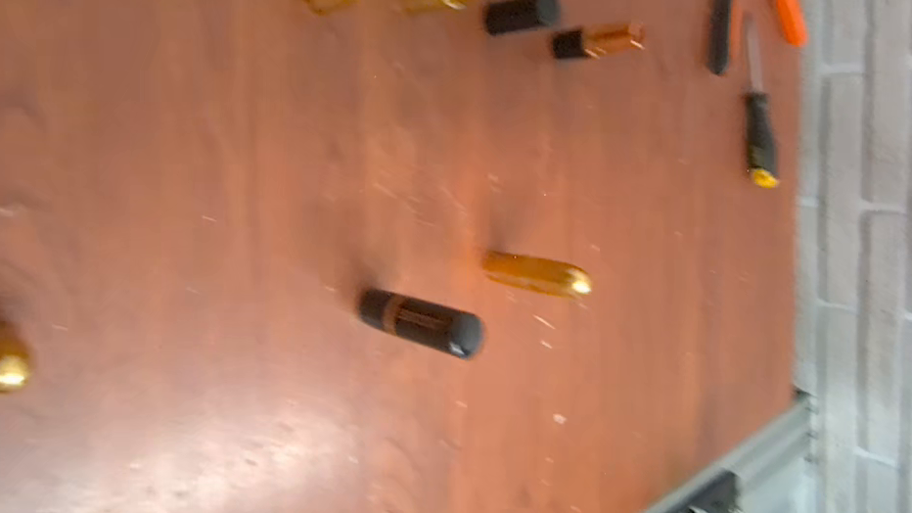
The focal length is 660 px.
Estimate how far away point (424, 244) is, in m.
0.383
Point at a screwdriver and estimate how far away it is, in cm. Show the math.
Location: (763, 159)
Opposite edges: (757, 44), (762, 186)
Span in pixels = sqrt((762 - 757)^2 + (186 - 44)^2) = 142 px
Actual span ≈ 13.7 cm
Distance = focal length * actual span / span in pixels = 660 * 13.7 / 142 = 63.7 cm
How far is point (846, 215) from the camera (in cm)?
76.7
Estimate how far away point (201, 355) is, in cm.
29.8
